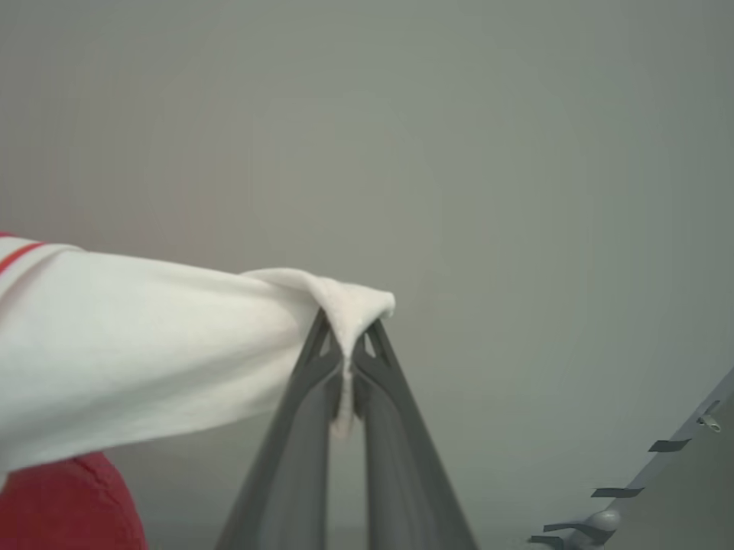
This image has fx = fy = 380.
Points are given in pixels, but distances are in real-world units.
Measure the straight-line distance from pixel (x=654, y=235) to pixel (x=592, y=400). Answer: Roughly 172 mm in a straight line.
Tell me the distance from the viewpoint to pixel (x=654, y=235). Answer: Somewhere near 284 mm.
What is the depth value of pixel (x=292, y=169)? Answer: 225 mm.
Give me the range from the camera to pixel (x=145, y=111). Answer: Maybe 198 mm.
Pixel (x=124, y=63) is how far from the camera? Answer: The camera is 186 mm from pixel (x=124, y=63).
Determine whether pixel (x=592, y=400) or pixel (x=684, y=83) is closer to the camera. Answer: Pixel (x=684, y=83) is the nearer one.
